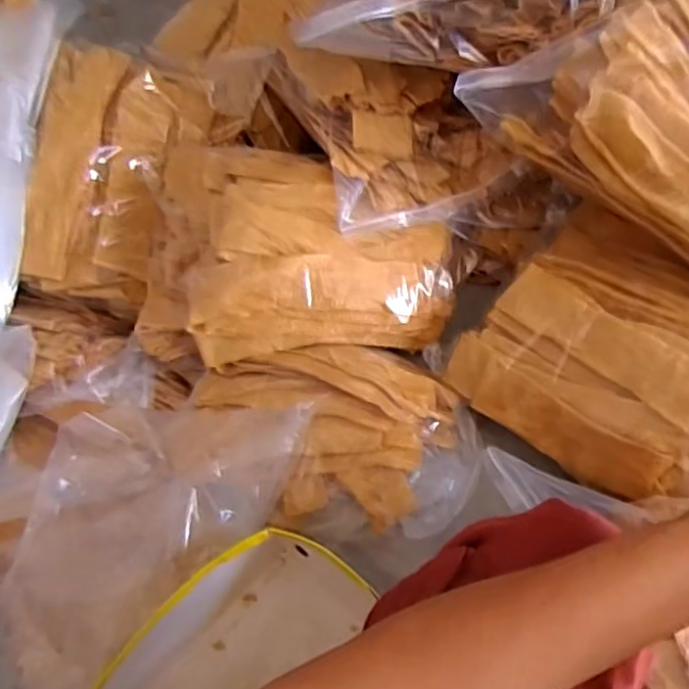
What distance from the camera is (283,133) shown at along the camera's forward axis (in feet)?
3.61

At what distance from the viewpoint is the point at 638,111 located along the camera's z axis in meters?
0.69

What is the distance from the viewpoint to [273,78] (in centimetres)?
102.3

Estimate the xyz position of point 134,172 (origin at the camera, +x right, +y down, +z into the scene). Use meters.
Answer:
(-0.297, -0.244, 0.970)

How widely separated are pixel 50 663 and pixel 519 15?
3.169 ft

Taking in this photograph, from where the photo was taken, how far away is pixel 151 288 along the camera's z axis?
3.026 feet

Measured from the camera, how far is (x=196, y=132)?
1013 mm

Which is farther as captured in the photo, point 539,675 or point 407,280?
point 407,280

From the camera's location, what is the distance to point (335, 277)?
84.9 centimetres

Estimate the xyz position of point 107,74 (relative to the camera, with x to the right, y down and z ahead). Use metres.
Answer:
(-0.333, -0.381, 0.975)

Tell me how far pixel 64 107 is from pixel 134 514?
0.58 meters

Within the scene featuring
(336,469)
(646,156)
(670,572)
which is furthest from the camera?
(336,469)

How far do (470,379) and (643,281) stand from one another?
264mm

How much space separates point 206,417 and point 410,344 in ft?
0.99

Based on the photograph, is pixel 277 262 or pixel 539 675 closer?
pixel 539 675

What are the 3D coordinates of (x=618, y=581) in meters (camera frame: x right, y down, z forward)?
(0.135, 0.117, 0.283)

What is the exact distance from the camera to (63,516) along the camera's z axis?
2.612 feet

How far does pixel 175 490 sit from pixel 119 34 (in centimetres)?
96.6

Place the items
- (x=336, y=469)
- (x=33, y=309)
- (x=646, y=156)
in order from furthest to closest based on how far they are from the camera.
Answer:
(x=33, y=309)
(x=336, y=469)
(x=646, y=156)

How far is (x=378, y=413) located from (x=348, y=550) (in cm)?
18.6

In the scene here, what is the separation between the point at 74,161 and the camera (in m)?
0.94

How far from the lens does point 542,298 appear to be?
2.723ft

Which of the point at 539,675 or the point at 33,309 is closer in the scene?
the point at 539,675
